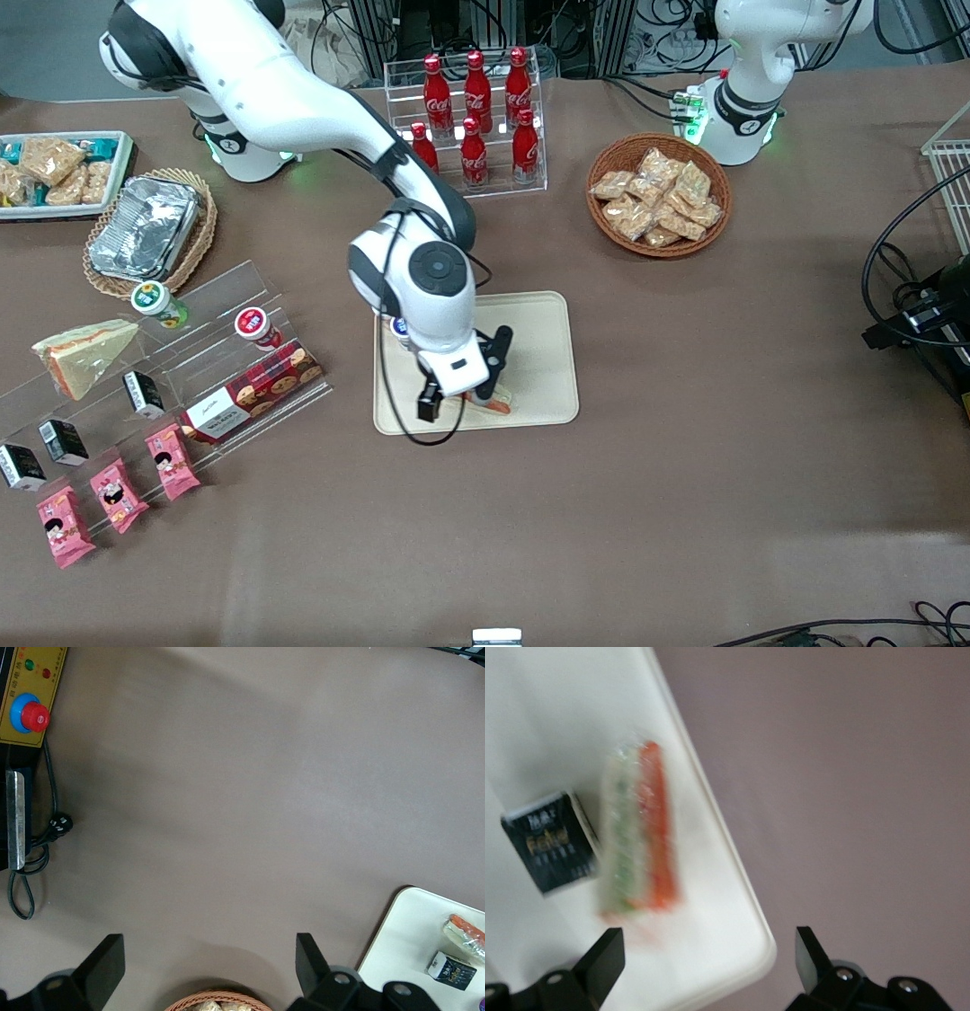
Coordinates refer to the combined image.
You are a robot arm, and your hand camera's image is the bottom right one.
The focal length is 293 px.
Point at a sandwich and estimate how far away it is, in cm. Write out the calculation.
Position in the image: (640, 830)
Edges: (629, 746), (639, 909)
Size in the image = sqrt((639 - 629)**2 + (909 - 746)**2) = 163 px
True size ~ 13.6 cm
Distance from the camera = focal length * true size / size in the image = 293 * 13.6 / 163 = 24.4 cm
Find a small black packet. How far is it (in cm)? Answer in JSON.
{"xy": [549, 842], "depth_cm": 23.0}
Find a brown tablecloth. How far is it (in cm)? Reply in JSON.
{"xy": [849, 783], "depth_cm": 29.7}
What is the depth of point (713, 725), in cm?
26.5
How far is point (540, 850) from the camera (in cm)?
23.0
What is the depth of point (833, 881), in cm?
31.3
